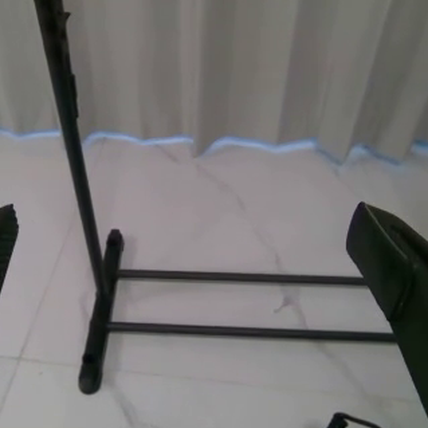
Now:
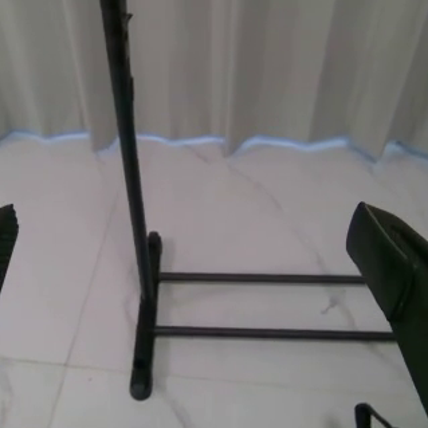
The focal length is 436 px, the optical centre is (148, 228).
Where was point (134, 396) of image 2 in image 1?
[82, 390]
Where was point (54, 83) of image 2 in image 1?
[26, 81]
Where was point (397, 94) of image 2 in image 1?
[361, 98]
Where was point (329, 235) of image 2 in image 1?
[289, 236]
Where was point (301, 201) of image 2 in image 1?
[265, 202]
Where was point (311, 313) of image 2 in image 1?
[265, 312]
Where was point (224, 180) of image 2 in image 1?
[191, 180]
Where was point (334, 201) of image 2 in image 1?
[297, 203]
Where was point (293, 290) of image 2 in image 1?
[248, 289]
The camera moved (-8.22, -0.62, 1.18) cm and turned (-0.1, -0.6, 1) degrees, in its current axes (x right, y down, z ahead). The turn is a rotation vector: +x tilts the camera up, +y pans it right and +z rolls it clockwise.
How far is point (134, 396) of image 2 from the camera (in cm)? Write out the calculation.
Match in image 1: (82, 390)
Lens distortion: small
With the camera's turn undone = (82, 390) rotated by (0.1, 0.6, -1) degrees = (90, 390)
Parallax in x = 90 − 134 = -44 px
Pixels from centre = 90 − 148 = -58 px
Depth = (focal length × move right − pixels from centre × move ahead) / parallax = (436 × (-8.22) − (-58) × 1.18) / (-44) = (-3583.92 − (-68.44)) / (-44) = -3515.48 / (-44) = 79.9 cm
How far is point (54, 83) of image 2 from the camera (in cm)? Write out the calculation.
Match in image 1: (26, 81)
Lens distortion: small
With the camera's turn undone = (26, 81) rotated by (0.1, 0.6, -1) degrees = (28, 83)
Parallax in x = 28 − 54 = -26 px
Pixels from centre = 28 − 148 = -120 px
Depth = (focal length × move right − pixels from centre × move ahead) / parallax = (436 × (-8.22) − (-120) × 1.18) / (-26) = (-3583.92 − (-141.6)) / (-26) = -3442.32 / (-26) = 132.4 cm
